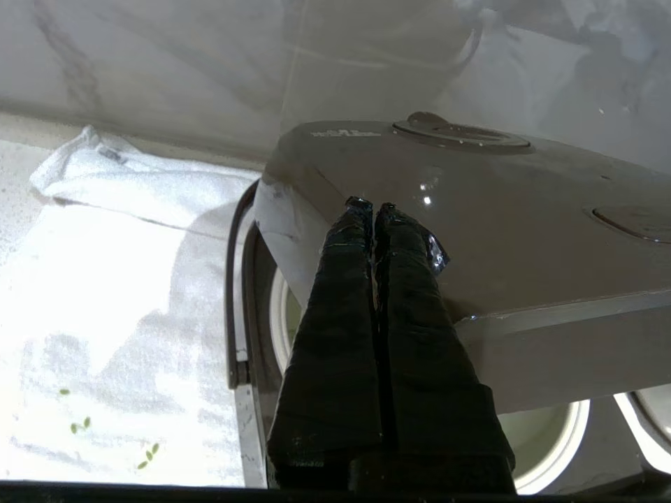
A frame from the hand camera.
depth from camera for the white towel at x=109, y=279
Give it in millimetres. Roughly is fine. Leave out the unit.
=> 448
If I'm looking through this camera, how far away is point x=546, y=455 in millimetres? Roughly is fine. Leave out the unit.
=> 287
What's the camera depth reading for point x=622, y=133 in millimetres? Roughly is fine. Leave out the unit.
=> 537
how far away is point x=35, y=472 from the camera in this shot
Give it in millimetres. Roughly is fine. Leave out the unit.
=> 346
What is the depth value of point x=249, y=260 in millimetres? Roughly is fine. Leave out the unit.
=> 322
Camera distance of point x=342, y=106 in millimetres? Roughly is fine. Leave out the unit.
=> 504
What's the depth to point x=236, y=369 in millimetres? Roughly is fine. Leave out the unit.
=> 294
Next, the distance between the white towel at x=109, y=279 and point x=236, y=369. Give it in millimetres. Roughly is fine. Leave out the unit.
=> 228
